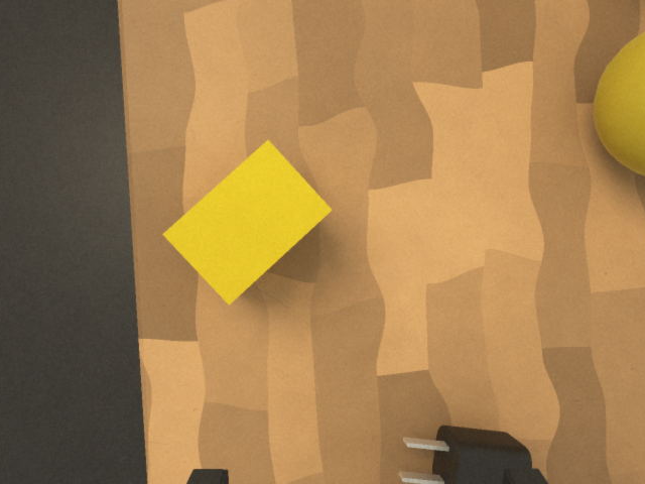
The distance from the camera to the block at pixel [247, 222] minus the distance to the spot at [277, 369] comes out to -0.04 metres.
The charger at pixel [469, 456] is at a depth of 0.20 metres.
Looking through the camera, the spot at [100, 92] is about 1.12 metres away.
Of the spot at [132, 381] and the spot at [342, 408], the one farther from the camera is the spot at [132, 381].
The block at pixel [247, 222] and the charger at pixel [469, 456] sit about 0.11 metres from each other.
